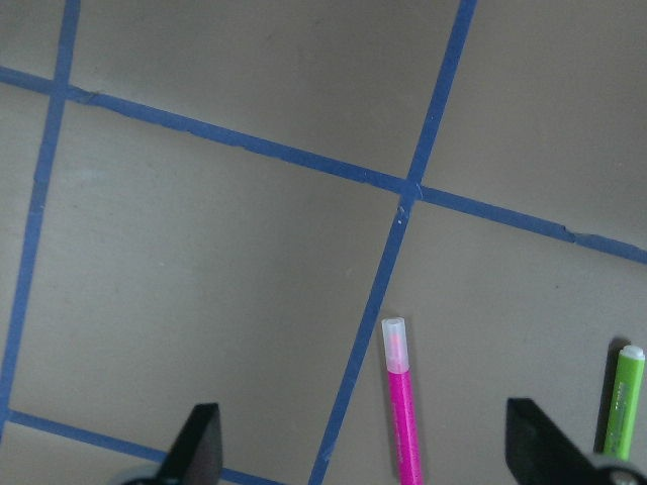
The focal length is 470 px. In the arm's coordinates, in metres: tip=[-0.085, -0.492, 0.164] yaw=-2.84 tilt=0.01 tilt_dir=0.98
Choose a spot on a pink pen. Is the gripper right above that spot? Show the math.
Pink pen: at (394, 332)
Spot straight below the gripper: (345, 299)
Offset right in the image ~ 0.033 m
Offset up in the image ~ -0.022 m
Image right, in the arm's axes = (cos(yaw), sin(yaw)) = (cos(-2.84), sin(-2.84)) = (-0.955, -0.297)
Image up, in the arm's axes = (-sin(yaw), cos(yaw)) = (0.297, -0.955)
Move = offset right * image right + offset up * image up = 0.033 * (-0.955, -0.297) + (-0.022) * (0.297, -0.955) = (-0.038, 0.011) m
Goal = tip + move = (-0.085, -0.492) + (-0.038, 0.011) = (-0.123, -0.481) m
Length of the move = sqrt((-0.038)**2 + 0.011**2) = 0.040 m
Lined up (within 0.02 m)? 0.040 >= 0.02, so no
